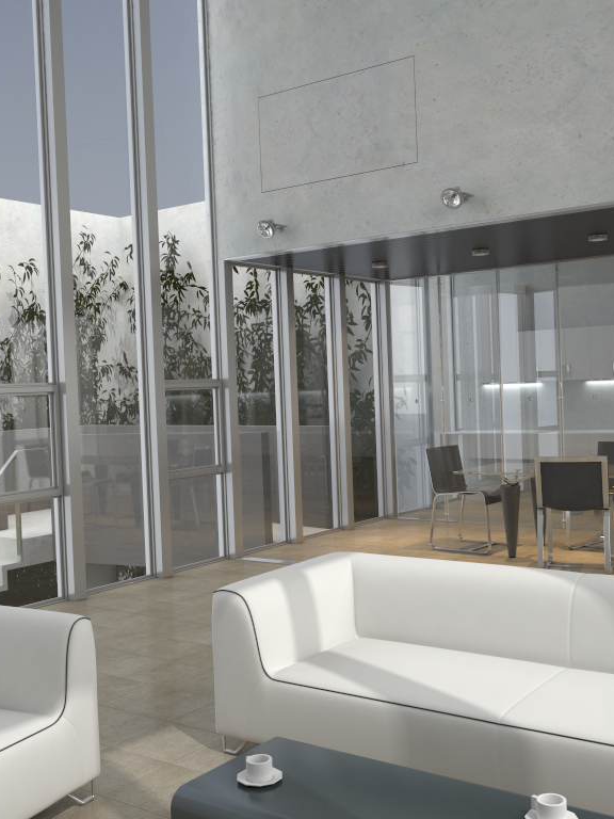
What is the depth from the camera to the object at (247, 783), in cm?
274.0
